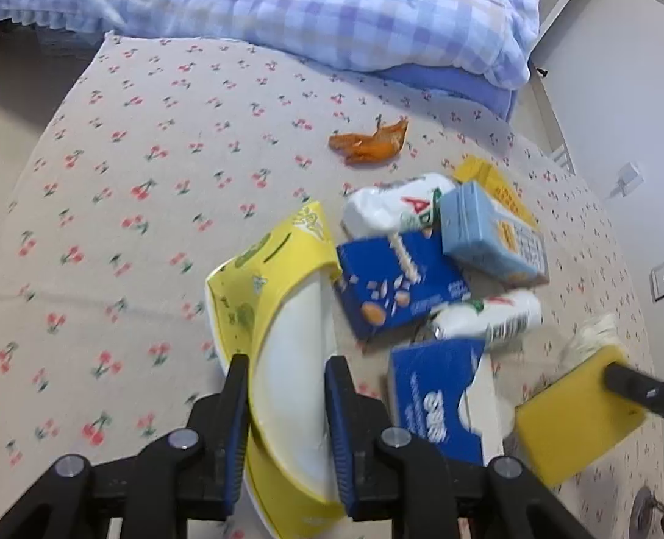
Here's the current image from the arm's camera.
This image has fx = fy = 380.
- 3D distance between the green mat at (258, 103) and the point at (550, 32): can't see any green mat
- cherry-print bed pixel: (133, 184)
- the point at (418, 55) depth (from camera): 340 millimeters
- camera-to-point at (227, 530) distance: 154 millimeters
